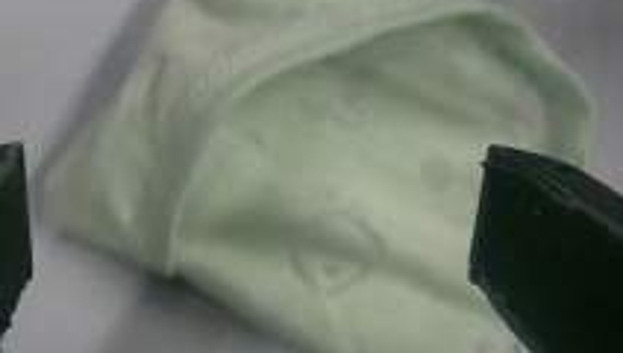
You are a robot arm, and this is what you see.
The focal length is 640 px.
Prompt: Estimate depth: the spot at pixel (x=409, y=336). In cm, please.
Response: 15.9

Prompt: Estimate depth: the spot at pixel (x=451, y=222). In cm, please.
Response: 16.8

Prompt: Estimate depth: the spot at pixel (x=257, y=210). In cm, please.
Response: 15.1

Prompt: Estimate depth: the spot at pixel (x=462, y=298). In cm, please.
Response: 16.4

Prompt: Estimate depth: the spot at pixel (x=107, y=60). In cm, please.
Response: 17.9

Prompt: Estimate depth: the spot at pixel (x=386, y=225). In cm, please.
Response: 15.9

